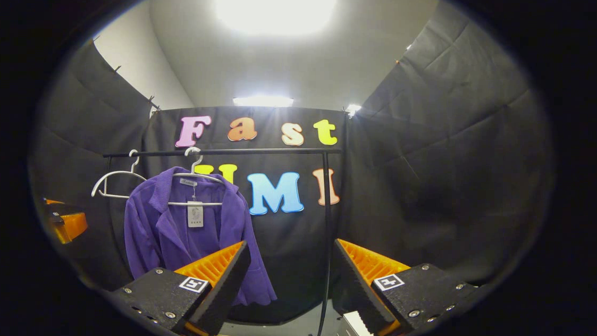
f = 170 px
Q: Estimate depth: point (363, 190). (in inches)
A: ~42.6in
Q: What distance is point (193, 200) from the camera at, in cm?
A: ~42.9cm
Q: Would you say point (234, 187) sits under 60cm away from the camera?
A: yes
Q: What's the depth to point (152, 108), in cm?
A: ~102.7cm
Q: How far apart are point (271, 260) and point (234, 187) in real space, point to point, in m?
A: ~0.702m
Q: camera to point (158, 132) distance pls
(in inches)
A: ~39.6in
